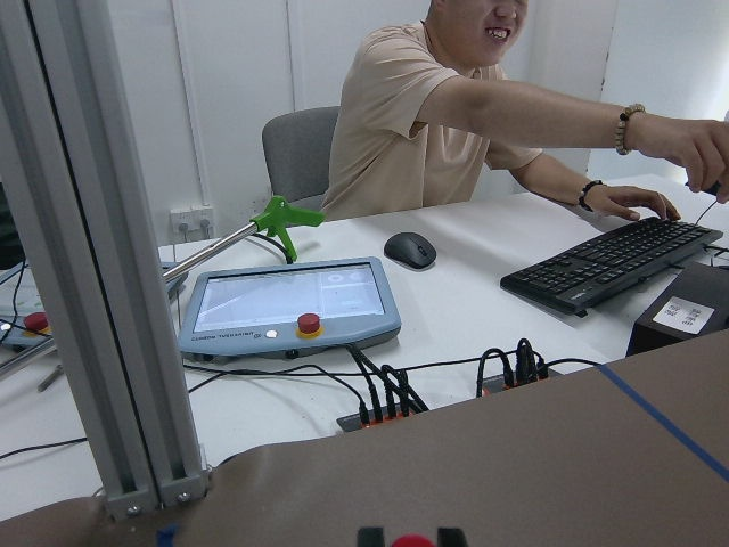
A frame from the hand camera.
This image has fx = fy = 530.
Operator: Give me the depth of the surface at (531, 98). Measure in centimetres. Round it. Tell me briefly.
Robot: Maybe 84 centimeters.
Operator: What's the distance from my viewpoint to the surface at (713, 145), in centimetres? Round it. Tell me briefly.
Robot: 67 centimeters.
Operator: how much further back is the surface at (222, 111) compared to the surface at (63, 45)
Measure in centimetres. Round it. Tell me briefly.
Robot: The surface at (222, 111) is farther by 189 centimeters.
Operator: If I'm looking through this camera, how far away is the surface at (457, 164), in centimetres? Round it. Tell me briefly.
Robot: Looks like 116 centimeters.
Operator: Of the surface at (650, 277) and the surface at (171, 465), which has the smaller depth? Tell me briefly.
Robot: I'd say the surface at (171, 465).
